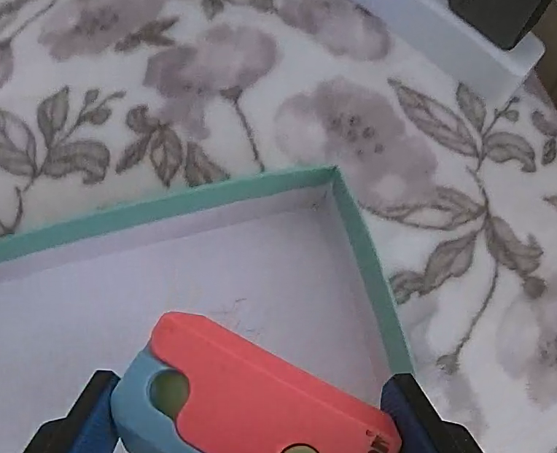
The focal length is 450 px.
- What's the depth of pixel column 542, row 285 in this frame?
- In camera coordinates, pixel column 542, row 285 has a depth of 7.1 inches.
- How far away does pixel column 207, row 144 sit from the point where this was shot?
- In camera coordinates, pixel column 207, row 144 has a depth of 7.7 inches.
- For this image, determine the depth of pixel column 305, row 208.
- The camera sees pixel column 305, row 208 at a depth of 7.1 inches.
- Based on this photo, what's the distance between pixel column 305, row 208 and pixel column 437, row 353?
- Measured in 3D, the distance from pixel column 305, row 208 to pixel column 437, row 353 is 3.1 inches.
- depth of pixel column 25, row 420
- From where the picture was taken, pixel column 25, row 420 is about 5.6 inches away.
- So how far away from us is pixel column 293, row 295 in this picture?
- Pixel column 293, row 295 has a depth from the camera of 6.7 inches.
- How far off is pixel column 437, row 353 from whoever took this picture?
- Pixel column 437, row 353 has a depth from the camera of 6.6 inches.
